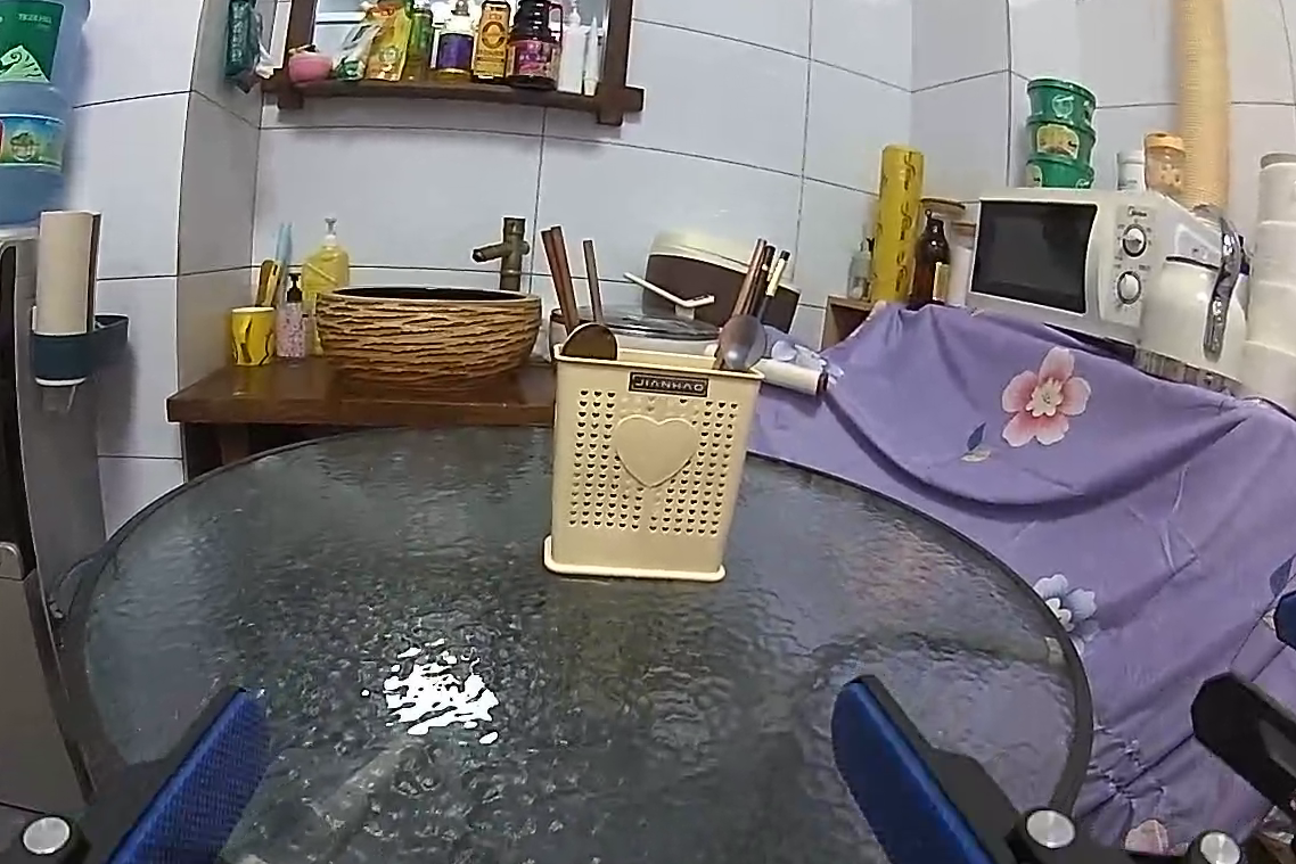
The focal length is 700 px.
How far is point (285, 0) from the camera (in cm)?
113.2
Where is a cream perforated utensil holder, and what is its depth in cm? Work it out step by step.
Position in the image: (654, 434)
Opposite edges: (553, 459), (742, 470)
Span in the image = sqrt((742 - 553)^2 + (470 - 459)^2) = 189 px
Actual span ≈ 13.3 cm
Distance from the camera = focal length * actual span / span in the image = 700 * 13.3 / 189 = 49.3 cm
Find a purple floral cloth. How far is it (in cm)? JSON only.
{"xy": [1026, 419], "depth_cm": 85.6}
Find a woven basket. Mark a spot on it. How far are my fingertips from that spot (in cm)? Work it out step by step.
Where the fingertips would meet: pixel (551, 667), depth ≈ 13.1 cm
Woven basket: pixel (400, 336), depth ≈ 100.6 cm
Forward = object depth - fingertip depth = 100.6 - 13.1 = 87.5 cm
Right of the fingertips ≈ -22.6 cm
Down from the fingertips ≈ -25.6 cm
Total distance = sqrt(forward^2 + right^2 + down^2) = sqrt(87.5^2 + (-22.6)^2 + (-25.6)^2) = 93.9 cm
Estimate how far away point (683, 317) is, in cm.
114.6
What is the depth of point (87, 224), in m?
0.722
